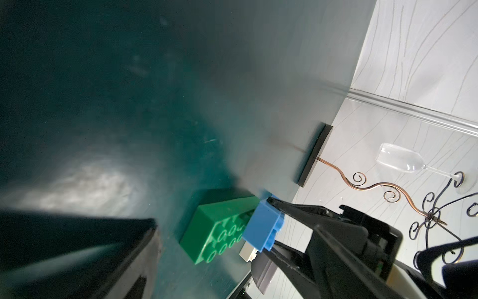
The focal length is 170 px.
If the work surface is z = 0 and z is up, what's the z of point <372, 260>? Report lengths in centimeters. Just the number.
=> 12.2
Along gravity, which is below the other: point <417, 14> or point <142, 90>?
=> point <142, 90>
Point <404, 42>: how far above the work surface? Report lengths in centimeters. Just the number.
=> 8.0
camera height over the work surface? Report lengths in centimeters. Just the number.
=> 6.2
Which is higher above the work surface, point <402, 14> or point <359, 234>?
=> point <359, 234>
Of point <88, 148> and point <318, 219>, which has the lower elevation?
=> point <88, 148>
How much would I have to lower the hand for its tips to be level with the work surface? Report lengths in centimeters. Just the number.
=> 3.9
